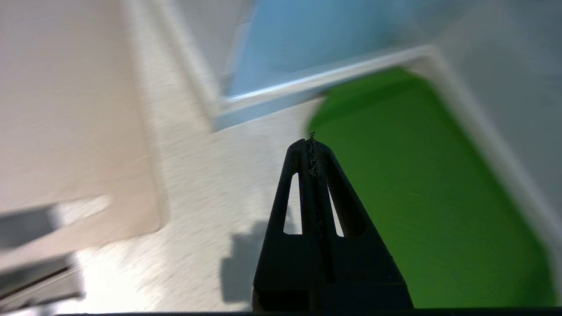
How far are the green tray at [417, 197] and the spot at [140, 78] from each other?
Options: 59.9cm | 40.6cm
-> 40.6cm
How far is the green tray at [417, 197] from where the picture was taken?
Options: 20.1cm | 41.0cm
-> 41.0cm
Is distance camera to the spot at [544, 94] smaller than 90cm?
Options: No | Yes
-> Yes
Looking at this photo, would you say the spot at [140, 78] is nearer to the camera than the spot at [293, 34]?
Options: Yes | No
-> No
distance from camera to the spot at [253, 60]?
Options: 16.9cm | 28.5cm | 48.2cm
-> 28.5cm
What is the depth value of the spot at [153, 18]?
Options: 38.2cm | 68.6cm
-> 38.2cm
